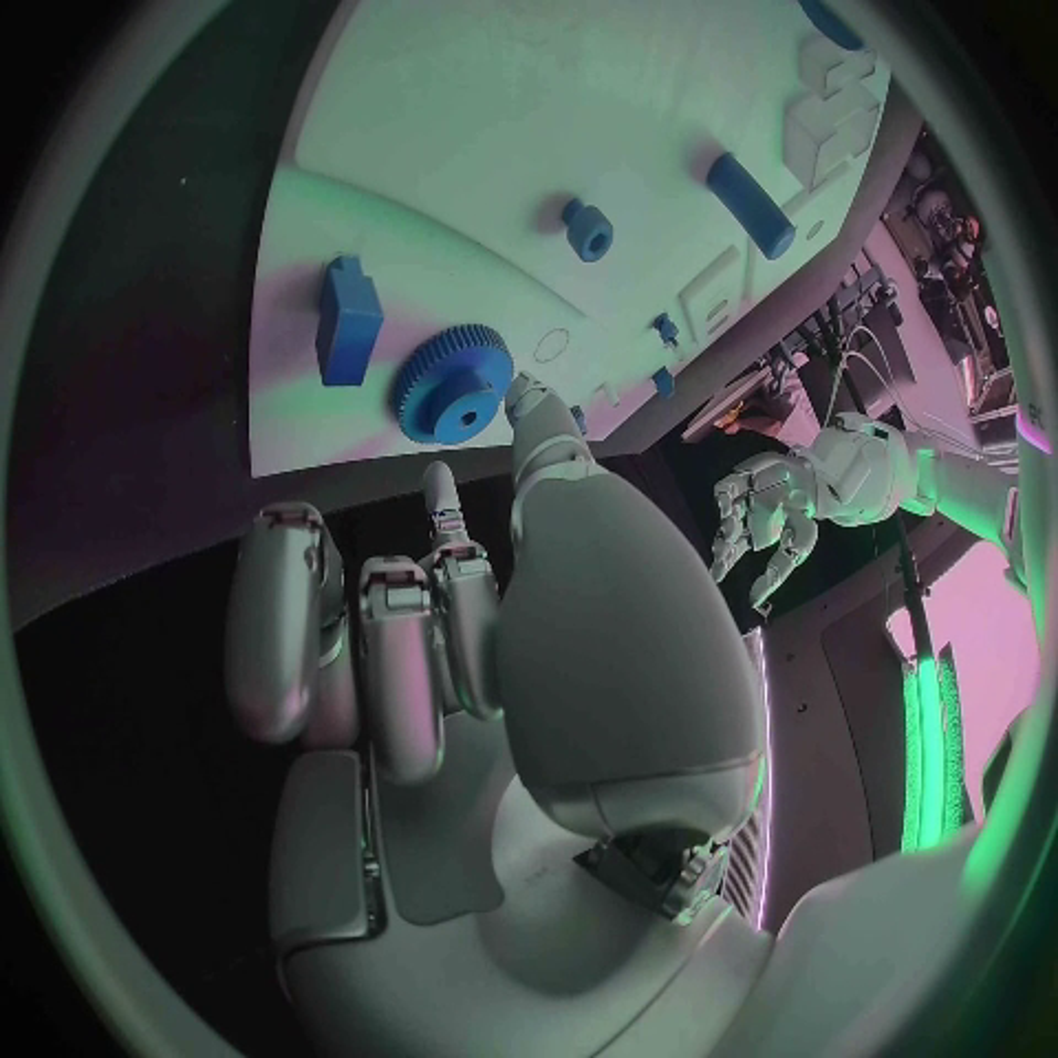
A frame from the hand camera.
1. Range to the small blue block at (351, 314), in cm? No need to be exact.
6 centimeters
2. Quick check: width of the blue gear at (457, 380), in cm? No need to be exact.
6 centimeters
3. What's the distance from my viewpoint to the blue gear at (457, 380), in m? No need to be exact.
0.12 meters
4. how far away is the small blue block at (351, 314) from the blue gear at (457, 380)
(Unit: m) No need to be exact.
0.07 meters
